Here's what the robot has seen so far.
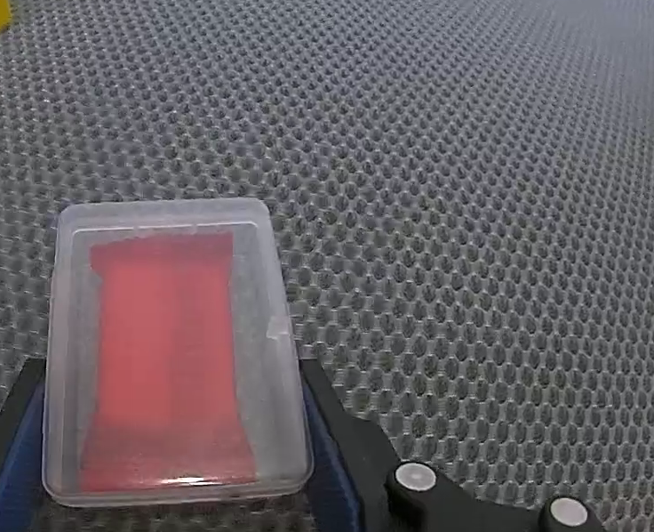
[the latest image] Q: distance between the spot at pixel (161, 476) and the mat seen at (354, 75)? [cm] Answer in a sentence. The distance separating the spot at pixel (161, 476) and the mat seen at (354, 75) is roughly 17.0 cm.
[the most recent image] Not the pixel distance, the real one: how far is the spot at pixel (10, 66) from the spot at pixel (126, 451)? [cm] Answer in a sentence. The direct distance between the spot at pixel (10, 66) and the spot at pixel (126, 451) works out to 17.1 cm.
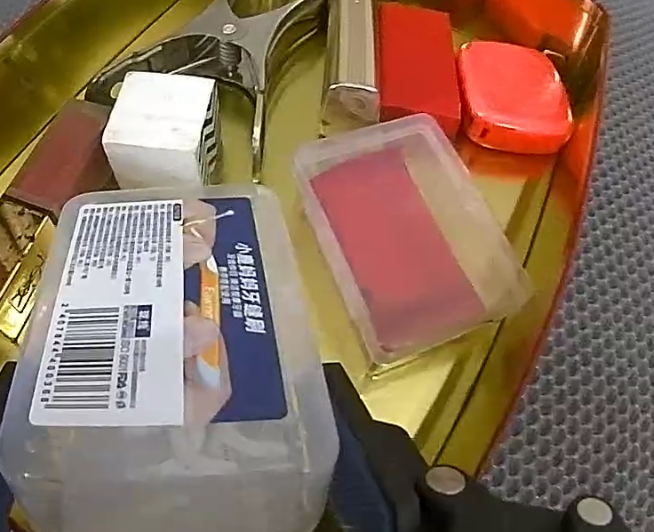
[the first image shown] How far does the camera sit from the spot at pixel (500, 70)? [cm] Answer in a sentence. In camera coordinates, the spot at pixel (500, 70) has a depth of 23.9 cm.
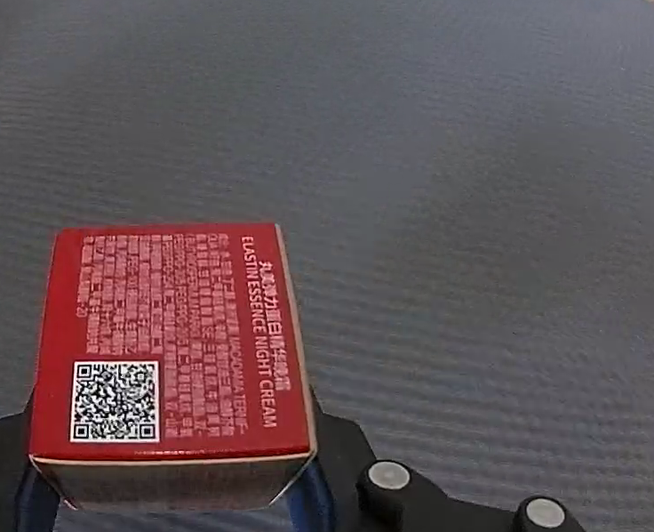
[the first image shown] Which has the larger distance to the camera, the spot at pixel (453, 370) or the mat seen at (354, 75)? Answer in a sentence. Ranking the spot at pixel (453, 370) and the mat seen at (354, 75) by depth, the farther comes out as the mat seen at (354, 75).
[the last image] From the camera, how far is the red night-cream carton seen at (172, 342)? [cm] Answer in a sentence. The depth of the red night-cream carton seen at (172, 342) is 8.9 cm.
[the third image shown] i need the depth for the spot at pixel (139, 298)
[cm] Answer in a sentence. The spot at pixel (139, 298) lies at roughly 9.3 cm from the camera.
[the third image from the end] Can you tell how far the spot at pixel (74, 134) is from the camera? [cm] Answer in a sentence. The distance between the lens and the spot at pixel (74, 134) is 17.0 cm.
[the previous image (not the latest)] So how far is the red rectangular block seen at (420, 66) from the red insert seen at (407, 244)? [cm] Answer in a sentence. The distance from the red rectangular block seen at (420, 66) to the red insert seen at (407, 244) is 7.5 cm.
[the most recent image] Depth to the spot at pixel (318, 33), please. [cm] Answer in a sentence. The spot at pixel (318, 33) sits 27.7 cm from the camera.
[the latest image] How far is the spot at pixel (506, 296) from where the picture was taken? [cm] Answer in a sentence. The camera depth at the spot at pixel (506, 296) is 19.9 cm.
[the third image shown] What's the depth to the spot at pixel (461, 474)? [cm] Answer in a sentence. The spot at pixel (461, 474) sits 16.3 cm from the camera.
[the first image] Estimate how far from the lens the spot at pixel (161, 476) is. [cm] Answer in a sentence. The distance between the lens and the spot at pixel (161, 476) is 9.5 cm.
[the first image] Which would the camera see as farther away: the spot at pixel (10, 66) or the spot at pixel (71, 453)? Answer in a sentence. Comparing how far the spot at pixel (10, 66) and the spot at pixel (71, 453) are from the camera, the farther is the spot at pixel (10, 66).
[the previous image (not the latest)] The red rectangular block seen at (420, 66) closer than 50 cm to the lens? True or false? True
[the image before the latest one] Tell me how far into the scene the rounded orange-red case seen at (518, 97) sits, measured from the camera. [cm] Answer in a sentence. Judging by eye, the rounded orange-red case seen at (518, 97) is 19.2 cm from the camera.
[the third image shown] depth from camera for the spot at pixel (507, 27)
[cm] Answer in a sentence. Looking through the camera, the spot at pixel (507, 27) is about 29.4 cm away.
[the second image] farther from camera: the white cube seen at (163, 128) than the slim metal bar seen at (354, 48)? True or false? False
